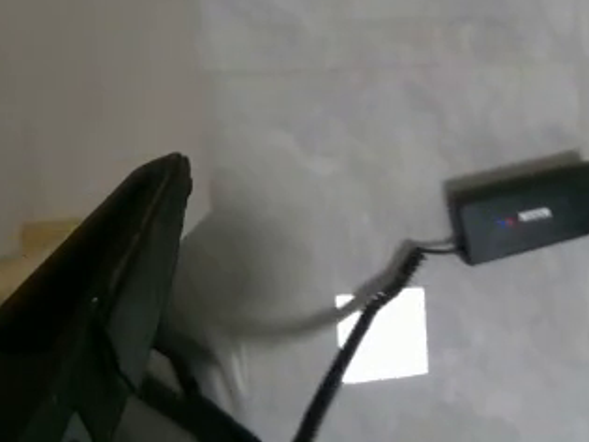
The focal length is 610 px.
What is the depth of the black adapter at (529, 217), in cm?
79.2
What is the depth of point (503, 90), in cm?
83.1
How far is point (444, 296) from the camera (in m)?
0.826
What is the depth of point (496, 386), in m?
0.849
